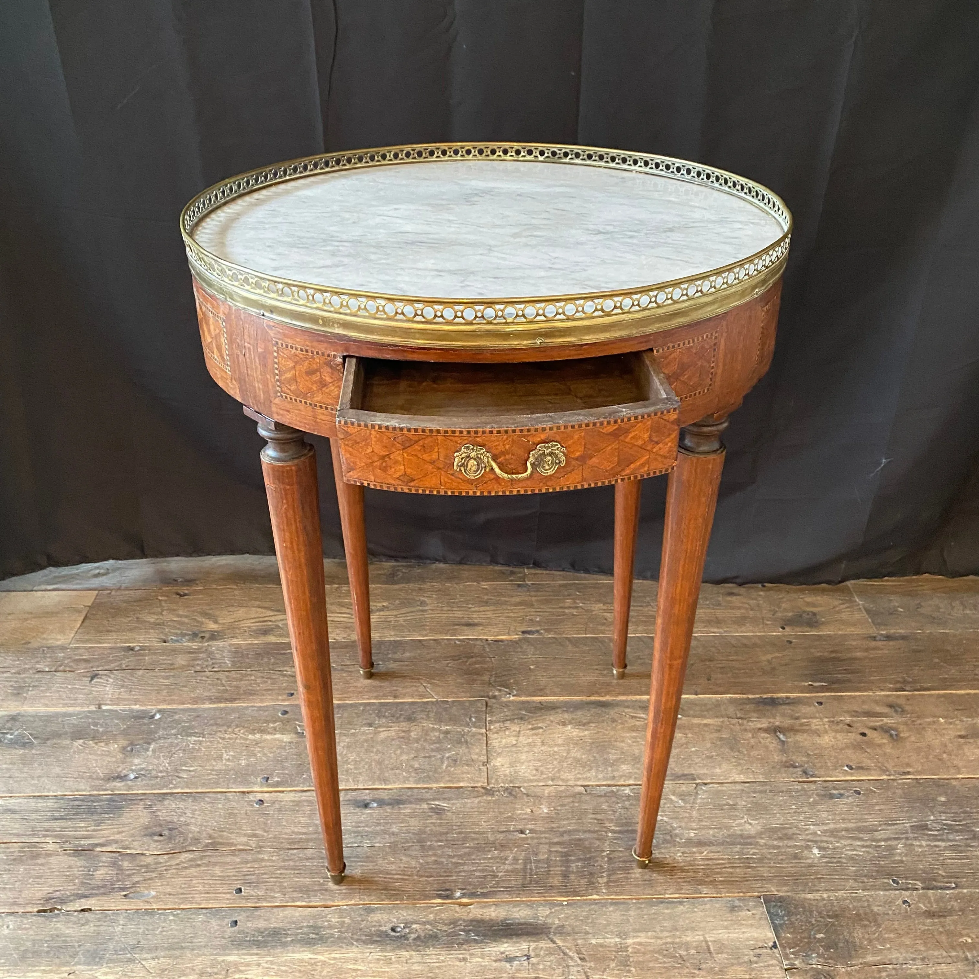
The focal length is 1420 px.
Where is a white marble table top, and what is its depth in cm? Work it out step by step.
Position in the image: (485, 228)
Edge pixels: (191, 233), (783, 228)
Size in the image = √((783 - 191)² + (233 - 228)²) = 592 px
True size ≈ 66.8 cm
Depth = focal length × true size / size in the image = 1420 × 66.8 / 592 = 160.2 cm
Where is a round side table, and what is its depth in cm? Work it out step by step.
Position in the image: (486, 360)
Edge pixels: (209, 360), (768, 360)
Size in the image = 768 - 209 = 559 px
True size ≈ 58.9 cm
Depth = focal length × true size / size in the image = 1420 × 58.9 / 559 = 149.6 cm
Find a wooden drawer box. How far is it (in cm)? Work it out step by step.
Position in the image: (504, 423)
Edge pixels: (337, 429), (675, 420)
Size in the image = √((675 - 337)² + (429 - 420)²) = 338 px
True size ≈ 32.5 cm
Depth = focal length × true size / size in the image = 1420 × 32.5 / 338 = 136.5 cm
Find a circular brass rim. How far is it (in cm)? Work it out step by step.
Position in the image: (503, 309)
Edge pixels: (190, 260), (782, 265)
Size in the image = √((782 - 190)² + (265 - 260)²) = 592 px
True size ≈ 58.6 cm
Depth = focal length × true size / size in the image = 1420 × 58.6 / 592 = 140.6 cm
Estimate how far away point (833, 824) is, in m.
1.860
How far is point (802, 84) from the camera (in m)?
2.014
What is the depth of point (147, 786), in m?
1.920
